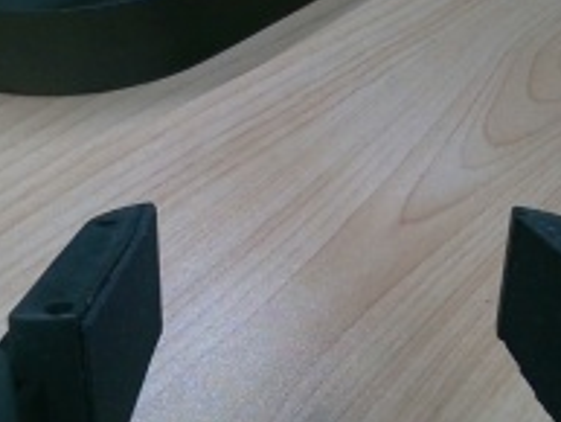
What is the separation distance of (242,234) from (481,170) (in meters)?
0.075

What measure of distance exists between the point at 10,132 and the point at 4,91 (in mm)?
19

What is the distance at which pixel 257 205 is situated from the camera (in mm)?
177

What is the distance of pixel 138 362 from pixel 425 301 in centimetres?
9.0

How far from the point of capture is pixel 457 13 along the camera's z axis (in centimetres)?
24.6

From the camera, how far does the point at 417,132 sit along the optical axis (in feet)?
0.656

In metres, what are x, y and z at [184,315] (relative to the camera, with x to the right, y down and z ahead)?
(-0.023, 0.026, 0.154)

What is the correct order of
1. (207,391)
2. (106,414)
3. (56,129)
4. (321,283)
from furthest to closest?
(56,129) → (321,283) → (207,391) → (106,414)

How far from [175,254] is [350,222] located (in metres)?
0.048

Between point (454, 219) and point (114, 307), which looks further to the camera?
point (454, 219)

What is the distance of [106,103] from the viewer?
20.3 cm

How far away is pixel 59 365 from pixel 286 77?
0.161 metres

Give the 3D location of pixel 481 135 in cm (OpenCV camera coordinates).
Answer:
(6.3, -2.4, 20.0)

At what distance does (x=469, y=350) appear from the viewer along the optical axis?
15.1cm

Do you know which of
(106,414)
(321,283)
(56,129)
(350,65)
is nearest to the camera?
(106,414)

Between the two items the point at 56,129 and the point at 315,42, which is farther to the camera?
the point at 315,42

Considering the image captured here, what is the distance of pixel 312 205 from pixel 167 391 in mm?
66

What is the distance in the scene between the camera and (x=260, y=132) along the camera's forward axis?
7.76 inches

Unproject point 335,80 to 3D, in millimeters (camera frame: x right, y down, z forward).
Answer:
(19, -45, 216)

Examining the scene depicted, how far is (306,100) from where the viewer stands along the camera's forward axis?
0.208 metres

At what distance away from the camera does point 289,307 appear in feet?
0.514

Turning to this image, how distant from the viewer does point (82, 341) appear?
2.74 inches

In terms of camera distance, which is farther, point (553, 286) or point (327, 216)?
point (327, 216)
